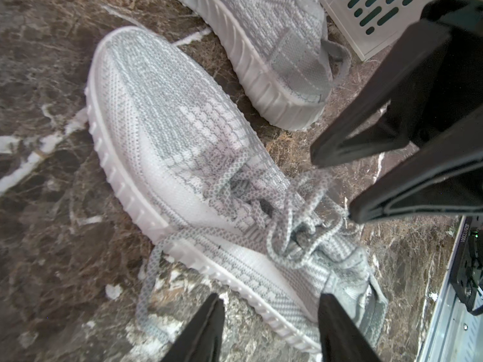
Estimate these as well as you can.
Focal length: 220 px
Suppose a toss meant for the ribbed sole at (286, 112) hit the shoe at (202, 188) instead. Did it go wide to the left or right of the target, as seen by the camera?
Answer: left
Would the shoe at (202, 188) have to shift left in the image to move horizontally toward the ribbed sole at (286, 112)?
Answer: no
